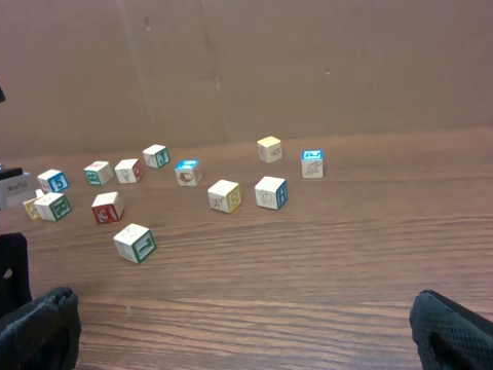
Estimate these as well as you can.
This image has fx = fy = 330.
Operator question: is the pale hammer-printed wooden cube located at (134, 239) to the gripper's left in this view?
yes
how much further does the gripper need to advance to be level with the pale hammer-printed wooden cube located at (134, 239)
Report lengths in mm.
234 mm
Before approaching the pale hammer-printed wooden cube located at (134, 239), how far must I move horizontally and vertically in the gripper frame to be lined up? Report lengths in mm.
132 mm to the left and 137 mm down
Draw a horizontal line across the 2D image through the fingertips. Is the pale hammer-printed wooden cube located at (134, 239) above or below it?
above
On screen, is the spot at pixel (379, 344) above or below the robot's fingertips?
below
